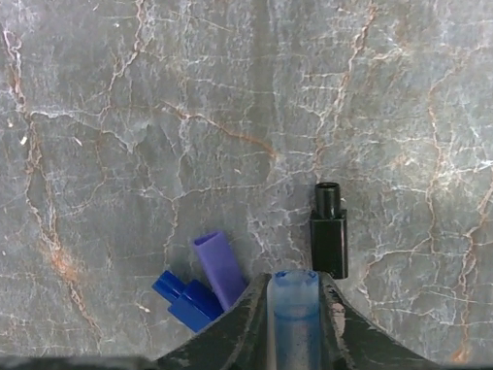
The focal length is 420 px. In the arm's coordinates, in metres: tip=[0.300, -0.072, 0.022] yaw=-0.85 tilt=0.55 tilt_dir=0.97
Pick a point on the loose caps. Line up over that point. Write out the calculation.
Loose caps: pixel (220, 270)
Going straight down, the gripper lands at: (298, 267)
Gap right in the image ≈ -0.028 m
Gap up in the image ≈ 0.000 m
Image right, in the arm's axes = (cos(yaw), sin(yaw)) = (cos(-0.85), sin(-0.85)) = (0.660, -0.751)
Image up, in the arm's axes = (-sin(yaw), cos(yaw)) = (0.751, 0.660)
Move = gap right × image right + gap up × image up = -0.028 × (0.660, -0.751) + 0.000 × (0.751, 0.660) = (-0.018, 0.021) m
Goal = tip + move = (0.300, -0.072) + (-0.018, 0.021) = (0.282, -0.051) m
Length of the move = √((-0.018)² + 0.021²) = 0.028 m
Lined up before the move (within 0.02 m)? 0.028 ≥ 0.02, so no
